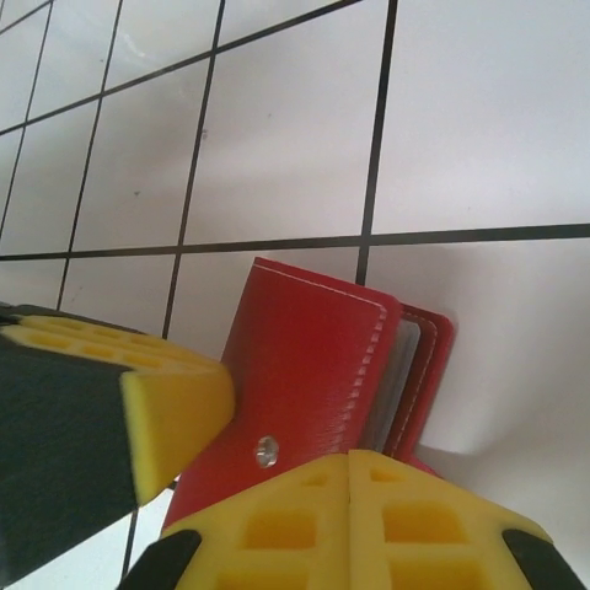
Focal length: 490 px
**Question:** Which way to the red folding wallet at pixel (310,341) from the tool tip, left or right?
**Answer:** It's left for the red folding wallet at pixel (310,341).

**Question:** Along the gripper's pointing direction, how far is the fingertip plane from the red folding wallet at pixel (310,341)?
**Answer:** Still 0.047 m.

